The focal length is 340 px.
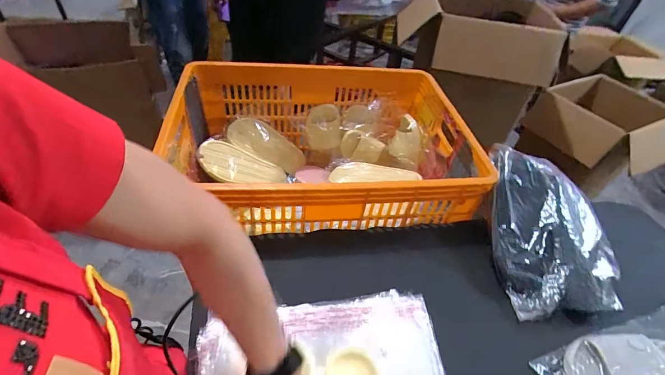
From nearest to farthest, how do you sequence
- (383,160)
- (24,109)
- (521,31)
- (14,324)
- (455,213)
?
(14,324) < (24,109) < (455,213) < (383,160) < (521,31)

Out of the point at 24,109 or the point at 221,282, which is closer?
the point at 24,109

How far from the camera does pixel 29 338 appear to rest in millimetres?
143

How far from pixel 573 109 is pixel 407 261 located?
1.273 meters

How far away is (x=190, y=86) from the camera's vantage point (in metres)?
0.931

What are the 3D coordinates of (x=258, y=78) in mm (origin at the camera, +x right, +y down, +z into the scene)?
(-188, -277, 858)

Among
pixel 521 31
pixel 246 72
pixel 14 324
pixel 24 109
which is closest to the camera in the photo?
pixel 14 324

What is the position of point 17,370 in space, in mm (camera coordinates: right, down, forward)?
(-128, 74, 136)

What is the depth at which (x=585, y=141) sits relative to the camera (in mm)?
1476

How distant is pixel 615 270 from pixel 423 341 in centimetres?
41.3

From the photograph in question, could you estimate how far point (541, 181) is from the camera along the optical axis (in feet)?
2.223

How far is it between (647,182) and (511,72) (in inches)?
49.13

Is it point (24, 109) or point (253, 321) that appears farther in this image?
point (253, 321)

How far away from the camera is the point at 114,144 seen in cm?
22.8

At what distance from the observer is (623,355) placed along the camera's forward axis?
1.606ft

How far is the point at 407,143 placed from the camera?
91.4 centimetres

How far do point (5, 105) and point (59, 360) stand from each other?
124 mm

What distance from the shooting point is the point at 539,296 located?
1.877ft

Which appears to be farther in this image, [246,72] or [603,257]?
[246,72]

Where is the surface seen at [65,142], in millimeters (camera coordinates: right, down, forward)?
(-156, -26, 197)

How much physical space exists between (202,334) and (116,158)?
0.356 m

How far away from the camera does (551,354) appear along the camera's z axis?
0.523 m

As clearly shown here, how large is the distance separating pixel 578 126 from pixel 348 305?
1463mm
